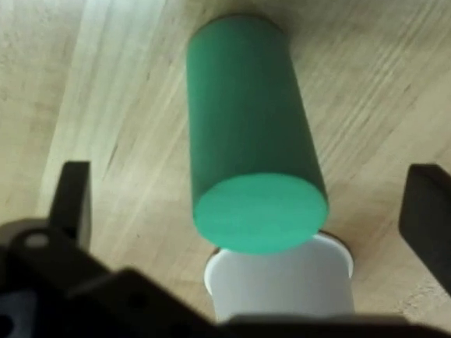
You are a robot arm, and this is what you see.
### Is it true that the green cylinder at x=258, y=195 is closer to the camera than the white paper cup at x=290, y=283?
yes

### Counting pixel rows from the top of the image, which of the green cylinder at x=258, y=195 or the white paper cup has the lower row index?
the green cylinder

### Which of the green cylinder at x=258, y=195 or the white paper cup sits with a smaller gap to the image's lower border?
the white paper cup

